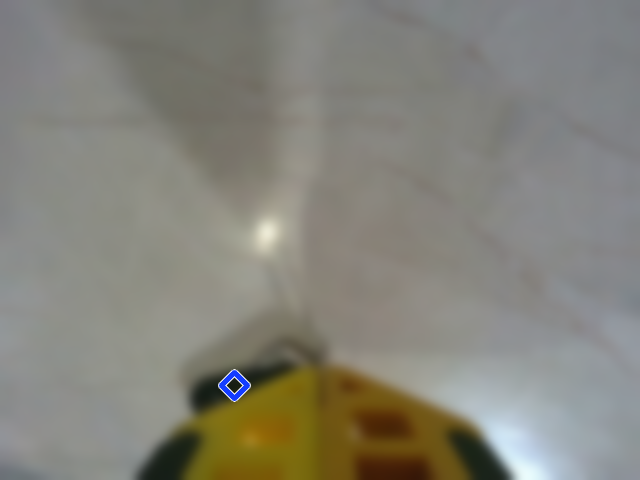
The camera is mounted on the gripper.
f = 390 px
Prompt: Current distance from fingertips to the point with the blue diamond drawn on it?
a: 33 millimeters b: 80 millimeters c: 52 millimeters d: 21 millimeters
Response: a: 33 millimeters

